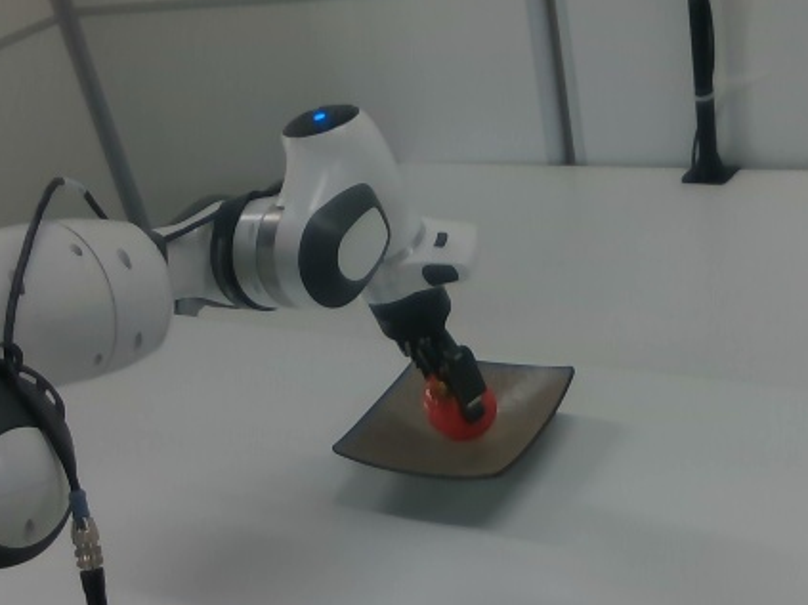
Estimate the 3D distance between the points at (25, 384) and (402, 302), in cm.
46.7
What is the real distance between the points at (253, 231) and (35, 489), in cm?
38.0
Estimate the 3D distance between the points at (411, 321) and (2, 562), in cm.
52.3
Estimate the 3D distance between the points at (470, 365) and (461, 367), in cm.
1.1
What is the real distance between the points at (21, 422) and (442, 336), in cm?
53.2
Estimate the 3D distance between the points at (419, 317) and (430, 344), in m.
0.034
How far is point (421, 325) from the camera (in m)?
1.109
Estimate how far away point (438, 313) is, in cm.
111.4
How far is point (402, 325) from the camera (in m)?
1.107
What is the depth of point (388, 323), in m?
1.110
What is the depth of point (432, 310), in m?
1.108
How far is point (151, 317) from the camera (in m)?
0.786
